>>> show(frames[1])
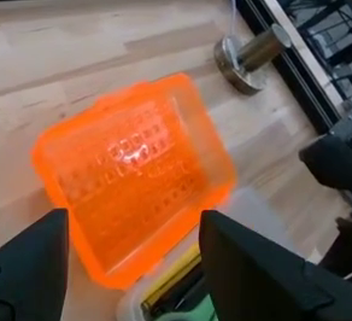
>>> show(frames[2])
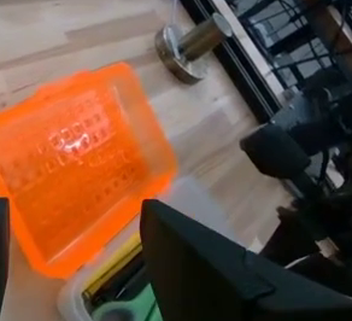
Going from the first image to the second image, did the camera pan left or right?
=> Right.
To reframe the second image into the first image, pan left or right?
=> Left.
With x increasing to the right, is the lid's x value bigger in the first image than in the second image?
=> Yes.
